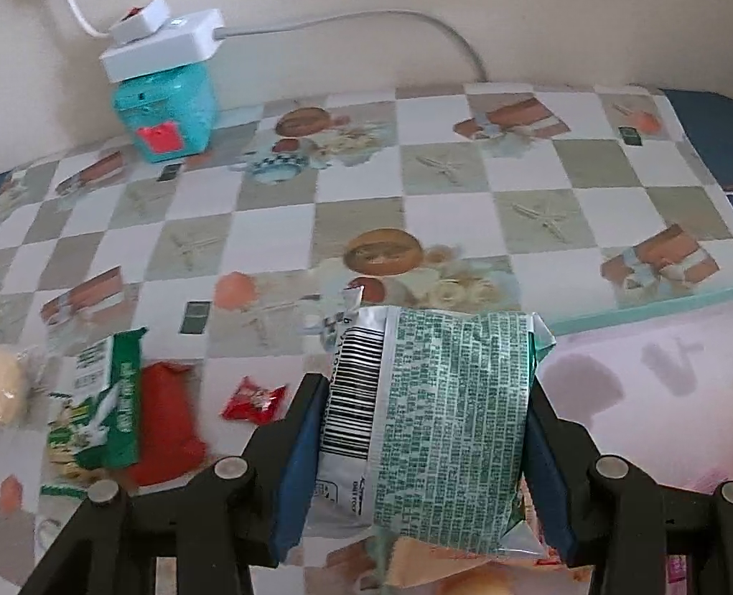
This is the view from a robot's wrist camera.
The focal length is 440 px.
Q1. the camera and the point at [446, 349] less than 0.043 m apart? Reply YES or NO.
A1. NO

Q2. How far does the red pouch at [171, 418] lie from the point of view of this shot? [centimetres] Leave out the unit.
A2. 22.3

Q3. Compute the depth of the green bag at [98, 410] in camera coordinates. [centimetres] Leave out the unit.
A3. 19.9

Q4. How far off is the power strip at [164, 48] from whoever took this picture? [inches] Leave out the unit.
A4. 11.6

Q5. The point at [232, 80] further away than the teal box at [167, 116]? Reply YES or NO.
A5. YES

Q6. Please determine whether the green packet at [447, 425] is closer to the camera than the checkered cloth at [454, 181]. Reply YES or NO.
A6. YES

